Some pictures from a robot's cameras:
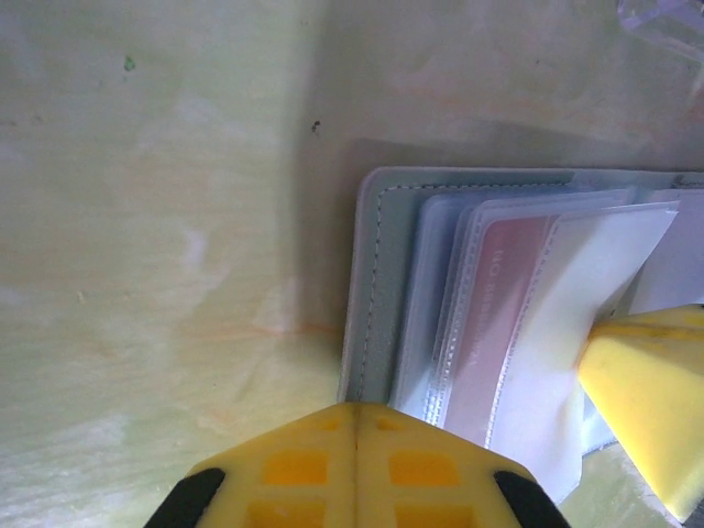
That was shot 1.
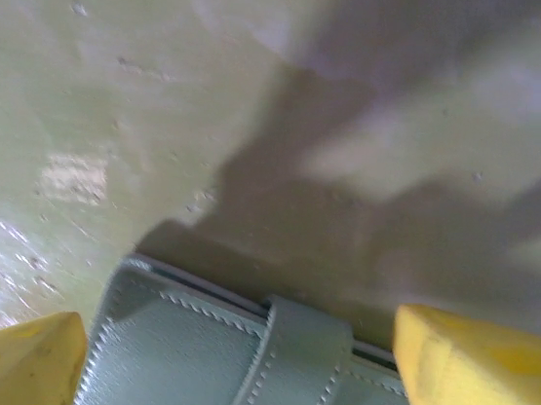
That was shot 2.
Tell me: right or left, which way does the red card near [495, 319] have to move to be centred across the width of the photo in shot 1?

Left

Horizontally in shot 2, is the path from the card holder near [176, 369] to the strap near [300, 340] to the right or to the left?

Right

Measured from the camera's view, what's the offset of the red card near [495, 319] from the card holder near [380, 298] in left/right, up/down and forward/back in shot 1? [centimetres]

2.7 centimeters to the right, 0.6 centimeters down, 1.1 centimeters forward

